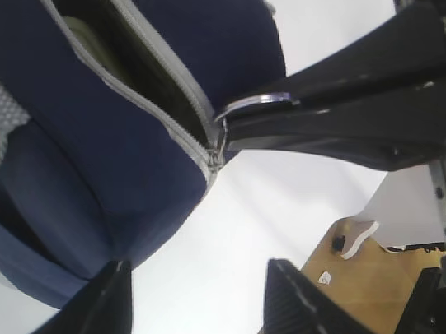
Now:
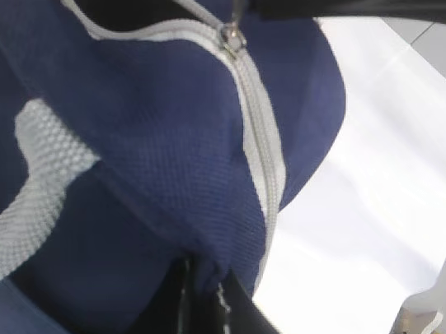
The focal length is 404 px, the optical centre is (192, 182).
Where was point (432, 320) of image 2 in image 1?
[369, 228]
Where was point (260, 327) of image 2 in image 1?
on the gripper
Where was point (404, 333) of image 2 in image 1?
[343, 237]
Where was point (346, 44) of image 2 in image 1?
out of view
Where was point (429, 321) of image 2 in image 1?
[366, 228]
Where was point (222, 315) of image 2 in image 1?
on the gripper
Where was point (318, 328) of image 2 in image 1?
[254, 244]
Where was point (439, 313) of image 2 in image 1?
[376, 222]
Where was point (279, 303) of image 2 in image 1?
[224, 224]
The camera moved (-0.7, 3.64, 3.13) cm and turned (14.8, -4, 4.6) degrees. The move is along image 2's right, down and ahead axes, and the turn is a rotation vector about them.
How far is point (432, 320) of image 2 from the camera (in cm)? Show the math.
In image 1: (369, 228)
Lens distortion: small
With the camera's turn undone = (369, 228) rotated by (-14.8, 4, -4.6) degrees = (424, 326)
Shift in x = 424 - 432 = -8 px, too small to triangulate
Depth by eye: about 162.8 cm
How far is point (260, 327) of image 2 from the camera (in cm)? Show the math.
In image 1: it moves with the camera, so can't triangulate
Depth by eye: about 8.1 cm
